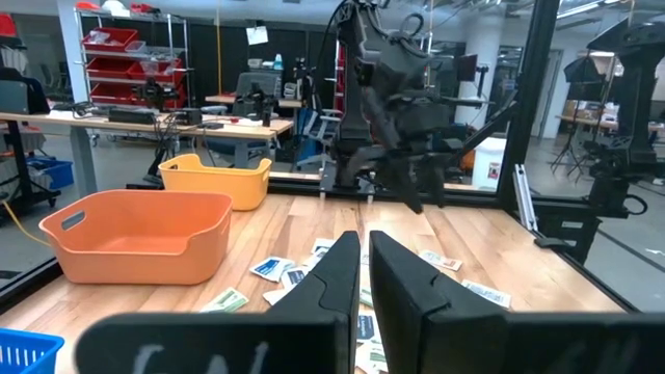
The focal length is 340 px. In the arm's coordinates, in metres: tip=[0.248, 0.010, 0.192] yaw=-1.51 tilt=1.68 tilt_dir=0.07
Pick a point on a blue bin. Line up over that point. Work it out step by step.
Blue bin: pixel (31, 348)
Going straight down, the gripper lands: below the image
Offset right in the image ~ -0.231 m
Offset up in the image ~ 0.113 m
Image right, in the arm's axes = (cos(yaw), sin(yaw)) = (cos(-1.51), sin(-1.51)) = (0.061, -0.998)
Image up, in the arm's axes = (-sin(yaw), cos(yaw)) = (0.998, 0.061)
Move = offset right * image right + offset up * image up = -0.231 * (0.061, -0.998) + 0.113 * (0.998, 0.061) = (0.099, 0.237) m
New position = tip + move = (0.248, 0.010) + (0.099, 0.237) = (0.347, 0.247) m
Length of the move = sqrt(0.099**2 + 0.237**2) = 0.257 m
Lined up before moving (within 0.02 m)? 0.257 >= 0.02, so no
